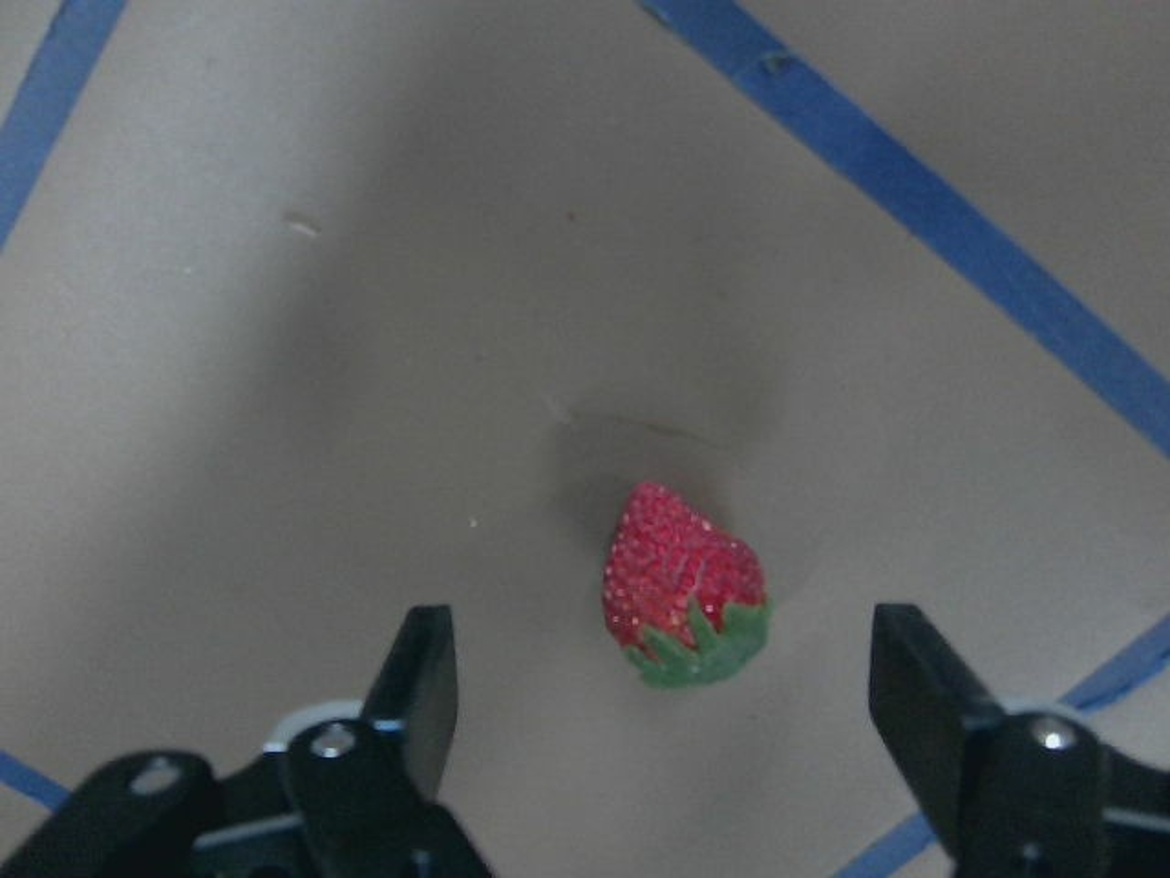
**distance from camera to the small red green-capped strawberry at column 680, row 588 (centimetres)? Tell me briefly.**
Roughly 16.0 cm from the viewpoint.

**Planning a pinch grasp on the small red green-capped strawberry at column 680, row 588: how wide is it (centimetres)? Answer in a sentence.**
I'd say 3.4 cm.

